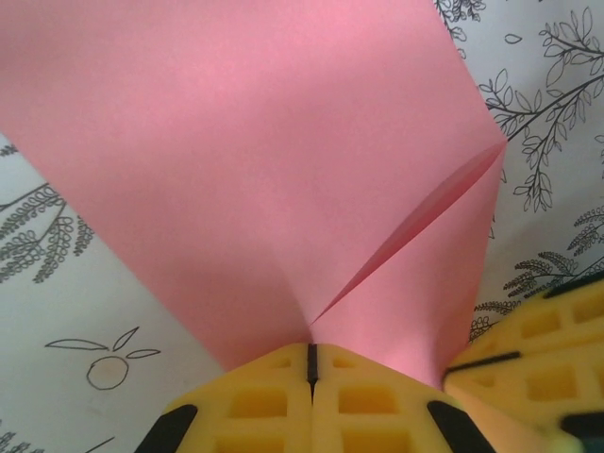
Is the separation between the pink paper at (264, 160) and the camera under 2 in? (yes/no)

no

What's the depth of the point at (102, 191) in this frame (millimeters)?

77

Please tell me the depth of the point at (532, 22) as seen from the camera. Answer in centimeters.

10.1

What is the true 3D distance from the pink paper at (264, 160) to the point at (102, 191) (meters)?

0.035

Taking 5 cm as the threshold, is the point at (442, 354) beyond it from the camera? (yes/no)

yes

